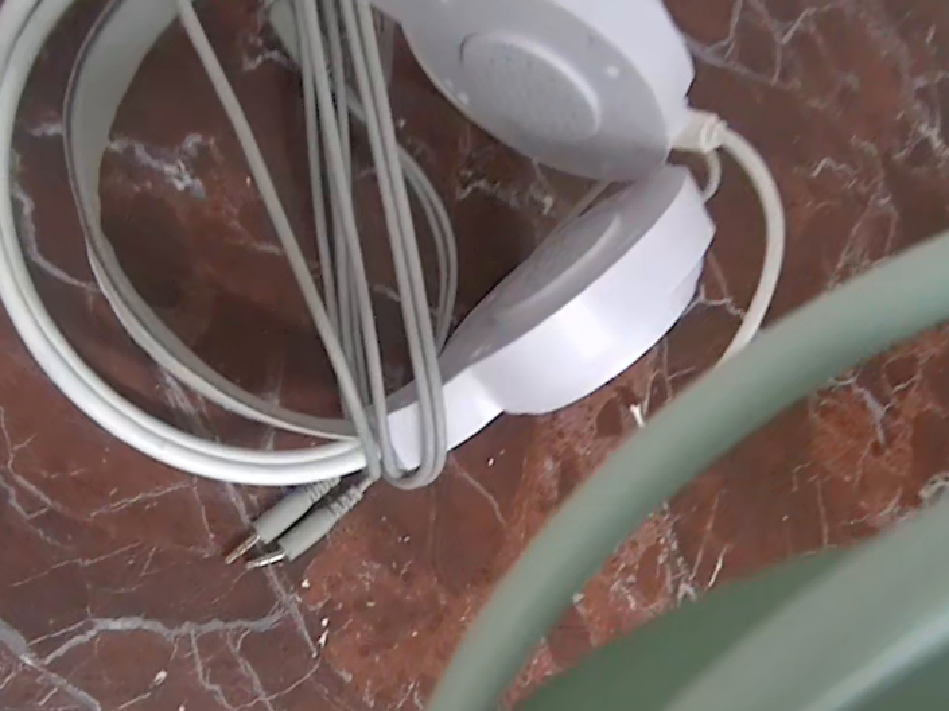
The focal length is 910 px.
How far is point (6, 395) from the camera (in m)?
0.28
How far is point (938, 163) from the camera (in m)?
0.47
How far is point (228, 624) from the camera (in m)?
0.32
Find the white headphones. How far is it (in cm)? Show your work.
Position in the image: (536, 22)
Opposite edges: (2, 297), (666, 11)
Size in the image = √((666 - 2)² + (297 - 11)²) = 723 px
Real size ≈ 20.3 cm
Depth = focal length × real size / size in the image = 910 × 20.3 / 723 = 25.6 cm
